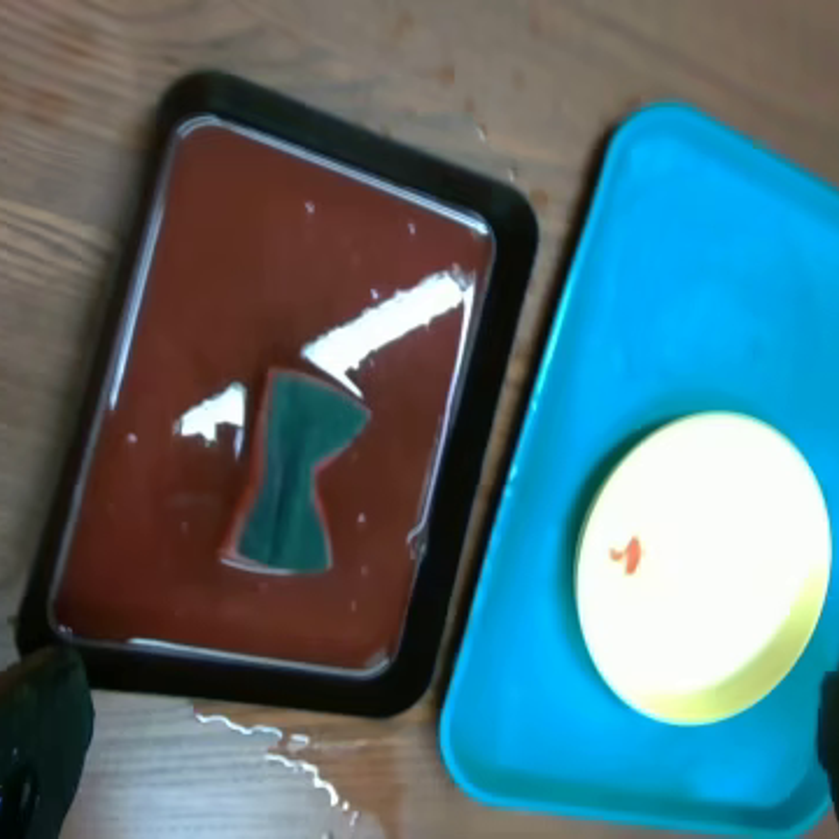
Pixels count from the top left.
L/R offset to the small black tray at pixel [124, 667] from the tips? About 154 mm left.
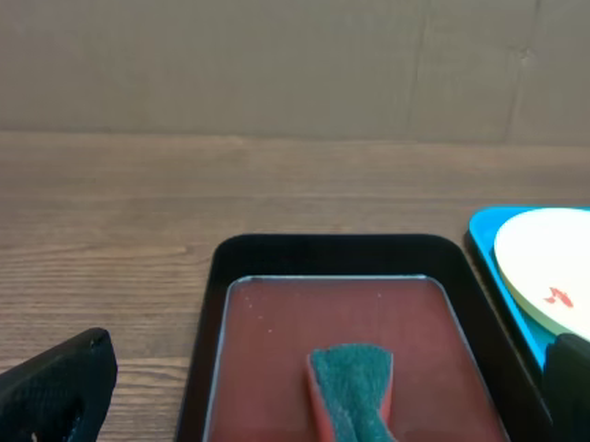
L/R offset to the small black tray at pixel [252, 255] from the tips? About 61 mm left.
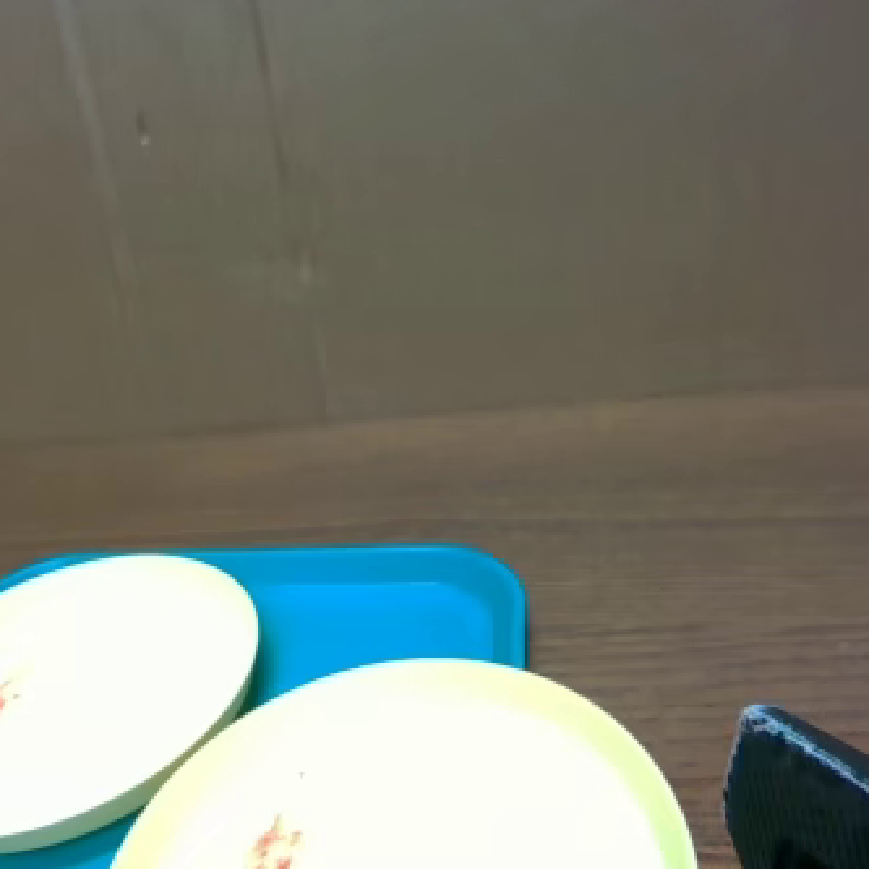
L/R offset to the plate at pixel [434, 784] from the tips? About 42 mm right.
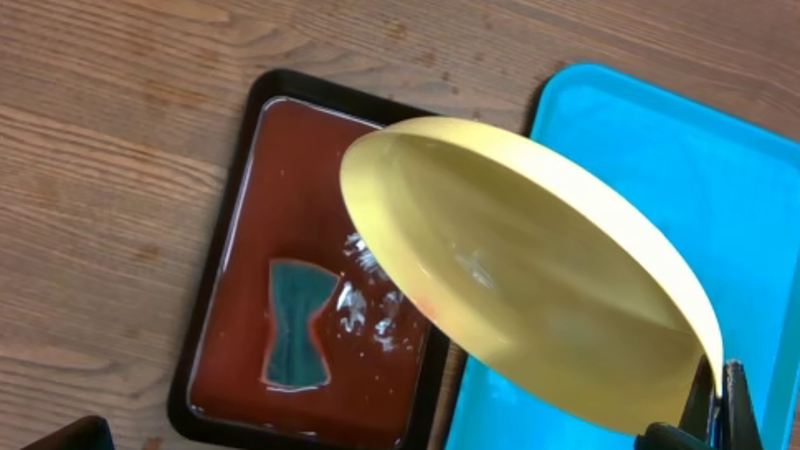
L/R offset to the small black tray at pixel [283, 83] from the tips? About 71 mm left.
